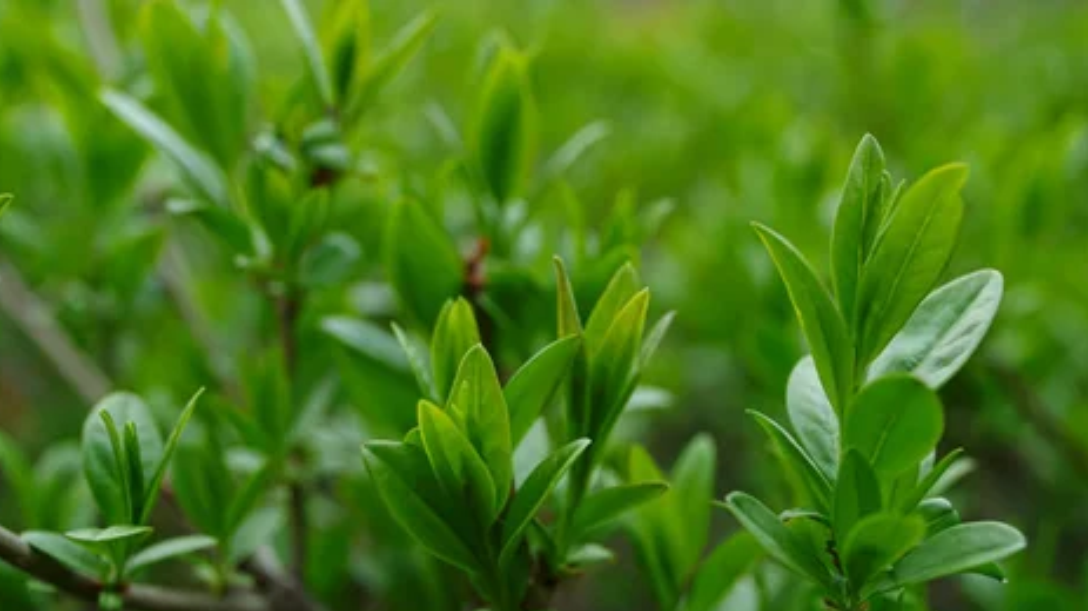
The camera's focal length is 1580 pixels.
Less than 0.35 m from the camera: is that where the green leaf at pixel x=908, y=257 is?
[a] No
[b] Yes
b

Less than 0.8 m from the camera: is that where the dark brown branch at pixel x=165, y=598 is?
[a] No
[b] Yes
b

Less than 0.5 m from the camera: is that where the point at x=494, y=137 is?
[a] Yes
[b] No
a

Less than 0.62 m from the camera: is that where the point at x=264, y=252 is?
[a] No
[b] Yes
b

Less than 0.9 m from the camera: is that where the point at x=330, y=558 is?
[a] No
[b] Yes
b

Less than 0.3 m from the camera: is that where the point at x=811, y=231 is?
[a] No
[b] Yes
a

